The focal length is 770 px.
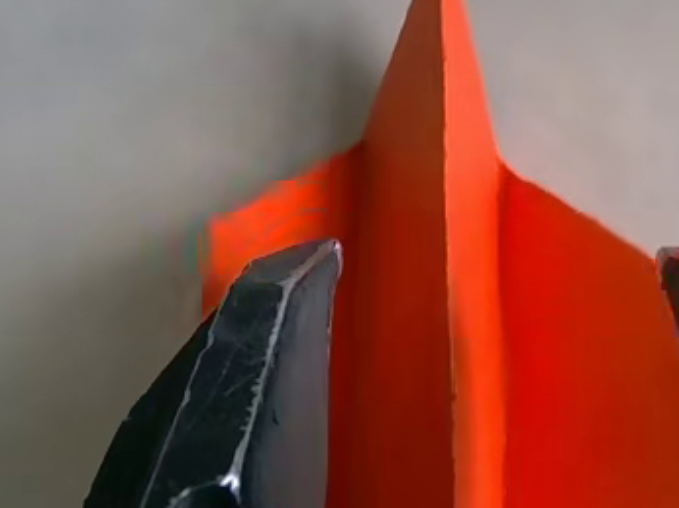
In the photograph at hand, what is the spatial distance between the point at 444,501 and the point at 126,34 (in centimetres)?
12.0

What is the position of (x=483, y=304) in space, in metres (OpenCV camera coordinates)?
(0.023, 0.008, 0.120)

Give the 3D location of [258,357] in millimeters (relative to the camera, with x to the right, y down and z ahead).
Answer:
(-7, 9, 71)

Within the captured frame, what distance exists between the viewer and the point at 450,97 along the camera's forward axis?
135mm

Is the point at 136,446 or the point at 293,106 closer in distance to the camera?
the point at 136,446

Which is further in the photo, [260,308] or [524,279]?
[524,279]

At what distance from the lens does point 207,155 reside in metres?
0.153

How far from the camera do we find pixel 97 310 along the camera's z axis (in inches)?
5.45

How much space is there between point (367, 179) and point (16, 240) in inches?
2.49

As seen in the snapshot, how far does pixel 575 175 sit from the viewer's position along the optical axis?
150mm

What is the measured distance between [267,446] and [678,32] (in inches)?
5.96

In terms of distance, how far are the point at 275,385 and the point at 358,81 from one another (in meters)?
0.108

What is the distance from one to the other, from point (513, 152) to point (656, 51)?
0.163 feet

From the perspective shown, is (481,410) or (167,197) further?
(167,197)

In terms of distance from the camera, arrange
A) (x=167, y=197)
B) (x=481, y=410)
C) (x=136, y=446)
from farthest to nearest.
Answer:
(x=167, y=197) → (x=481, y=410) → (x=136, y=446)

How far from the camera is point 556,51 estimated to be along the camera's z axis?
0.542 ft

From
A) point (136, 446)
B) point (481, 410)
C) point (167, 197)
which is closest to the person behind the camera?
point (136, 446)

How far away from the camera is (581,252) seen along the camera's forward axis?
0.129 metres

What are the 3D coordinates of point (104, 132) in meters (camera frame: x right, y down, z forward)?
(-0.045, -0.024, 0.156)

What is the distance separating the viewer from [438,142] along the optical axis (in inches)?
5.06

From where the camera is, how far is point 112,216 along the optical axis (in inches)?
5.79

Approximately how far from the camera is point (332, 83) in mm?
165
